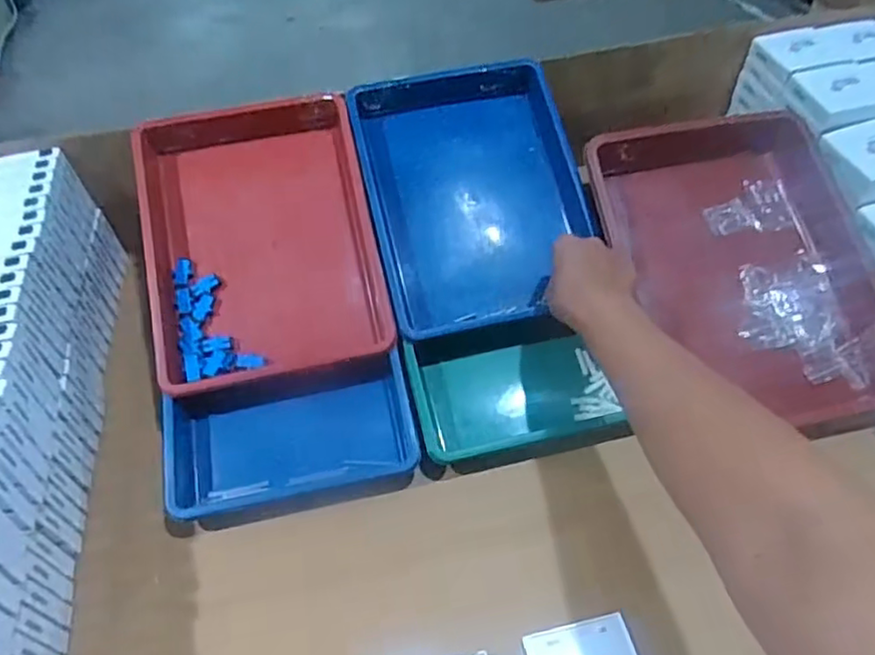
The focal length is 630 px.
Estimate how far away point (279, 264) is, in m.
0.667
